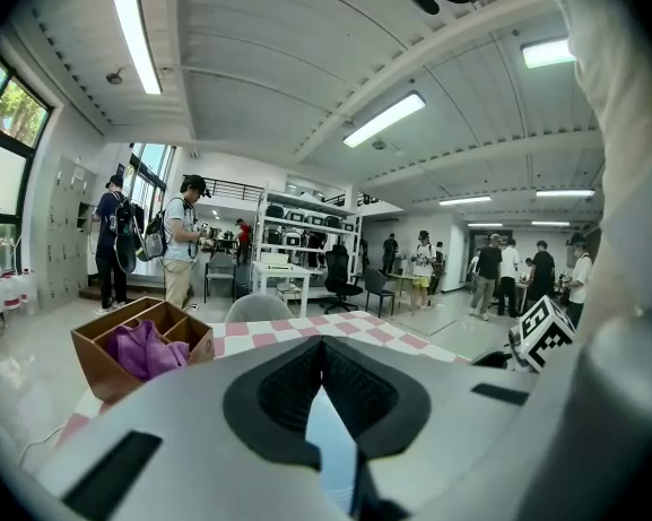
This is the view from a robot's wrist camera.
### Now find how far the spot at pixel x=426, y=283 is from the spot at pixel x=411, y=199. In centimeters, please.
The distance separating the spot at pixel x=411, y=199 and the spot at pixel x=426, y=283 is roughly 279.6 centimeters.

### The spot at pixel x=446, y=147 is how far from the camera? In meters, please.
From where the picture was taken, the spot at pixel x=446, y=147 is about 2.147 meters away.

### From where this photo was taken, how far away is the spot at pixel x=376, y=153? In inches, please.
The spot at pixel x=376, y=153 has a depth from the camera of 109.4 inches.

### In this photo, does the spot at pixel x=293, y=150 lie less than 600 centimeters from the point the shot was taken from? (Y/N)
Y.

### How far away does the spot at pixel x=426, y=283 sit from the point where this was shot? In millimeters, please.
The range from the camera to the spot at pixel x=426, y=283 is 3370 millimeters.

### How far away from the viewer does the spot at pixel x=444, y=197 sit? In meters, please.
The camera sees the spot at pixel x=444, y=197 at a depth of 4.166 meters.

